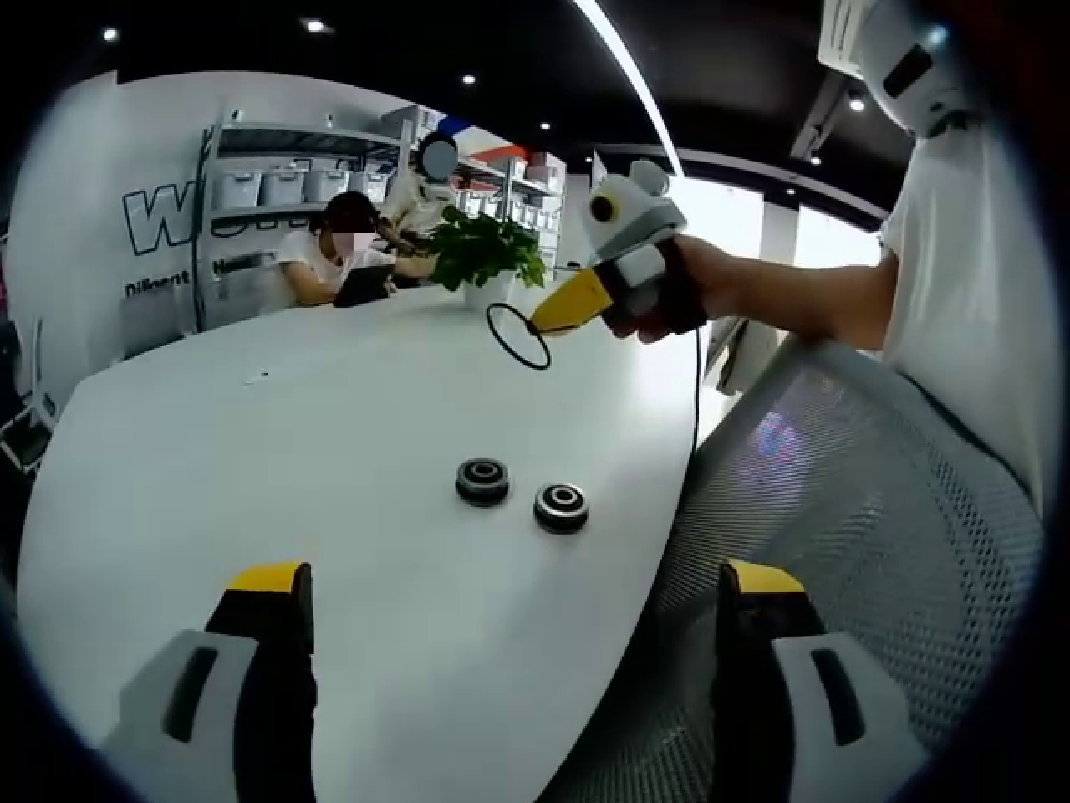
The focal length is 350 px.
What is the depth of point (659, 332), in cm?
27.1
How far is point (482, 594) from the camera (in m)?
0.197
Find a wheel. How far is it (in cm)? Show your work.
Pixel: (484, 480)
Edges: (455, 482), (509, 482)
Apparent size = 509 - 455 = 54 px
True size ≈ 4.2 cm
Depth = focal length * true size / apparent size = 350 * 4.2 / 54 = 27.2 cm
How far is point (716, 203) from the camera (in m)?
4.169
